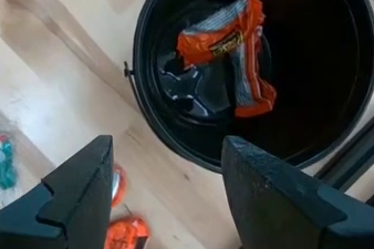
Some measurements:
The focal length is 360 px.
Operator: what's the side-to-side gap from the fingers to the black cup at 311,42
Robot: 11.5 centimeters to the right
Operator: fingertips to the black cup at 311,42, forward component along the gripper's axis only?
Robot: 16.8 centimeters
